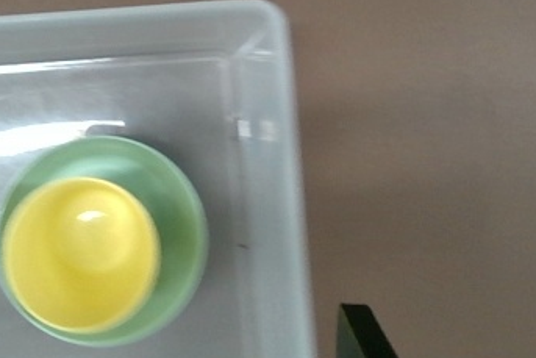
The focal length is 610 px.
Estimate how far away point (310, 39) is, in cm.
41.0
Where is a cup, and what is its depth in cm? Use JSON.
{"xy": [82, 254], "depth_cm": 34.3}
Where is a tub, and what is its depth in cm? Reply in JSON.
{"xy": [285, 136], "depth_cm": 30.6}
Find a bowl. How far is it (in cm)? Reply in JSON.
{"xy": [180, 230], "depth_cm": 34.8}
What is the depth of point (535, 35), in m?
0.42
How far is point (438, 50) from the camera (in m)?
0.42
